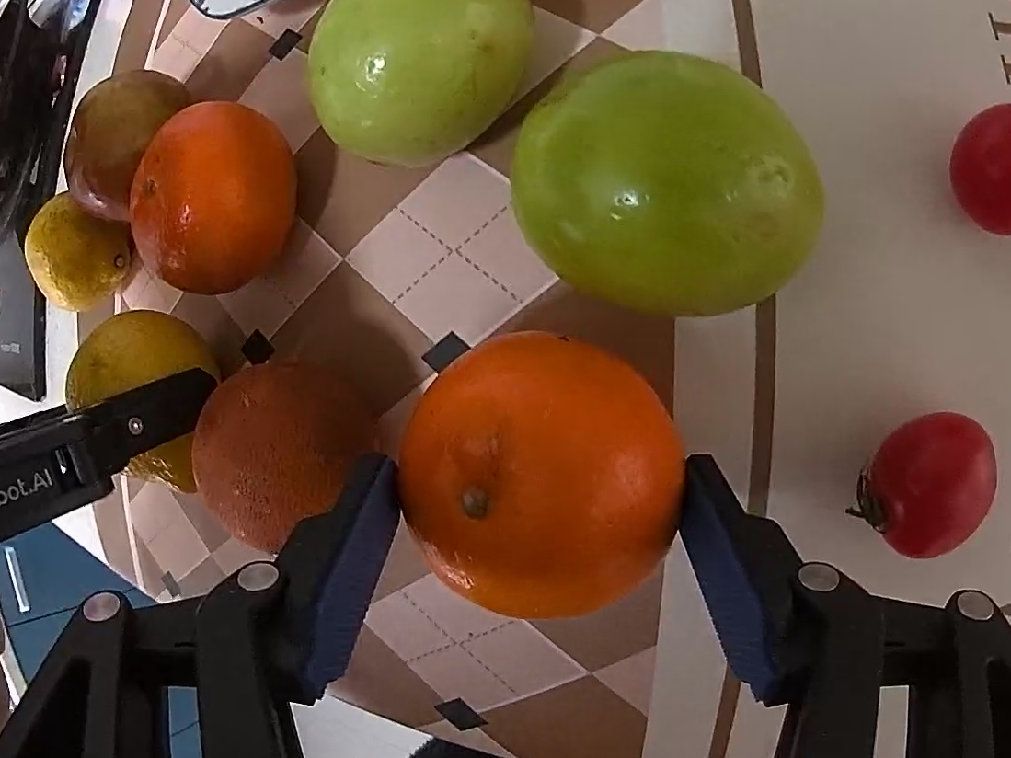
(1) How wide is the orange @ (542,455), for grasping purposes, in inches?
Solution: approximately 2.2 in
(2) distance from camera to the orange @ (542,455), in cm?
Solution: approximately 9.6 cm
